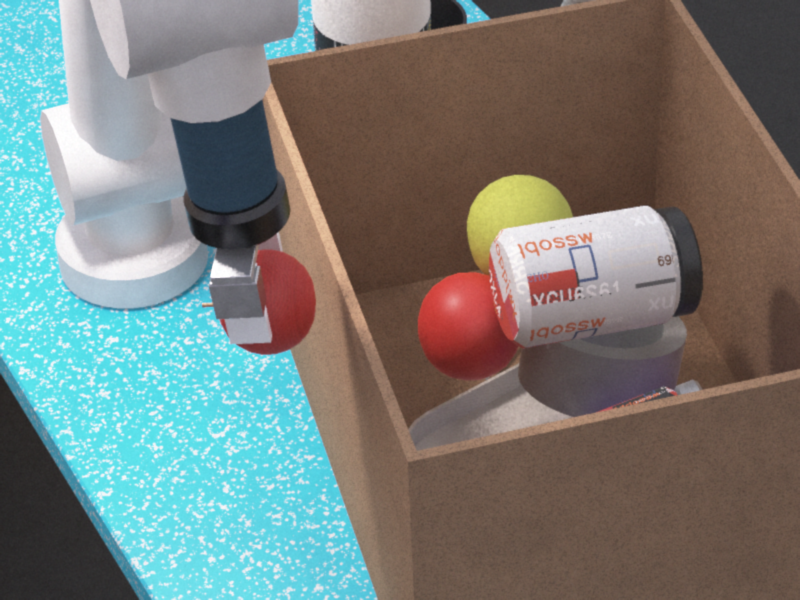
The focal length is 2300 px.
Does the jar seen at (594, 274) or point (397, 15) sit farther from the camera? Tell me briefly.
I think point (397, 15).

How much distance separates the camera from point (778, 239)? Tell me briefly.
That's 1.48 metres.

please estimate depth for point (705, 598)
Tell me briefly.
It's 1.40 metres away.

Assess if point (27, 455) is at a larger distance from the camera than point (797, 260). (Y/N)
Y

How far apart are point (27, 455) and the jar seen at (594, 274) in real space, point to point? Tell me briefly.
Roughly 1.61 metres in a straight line.

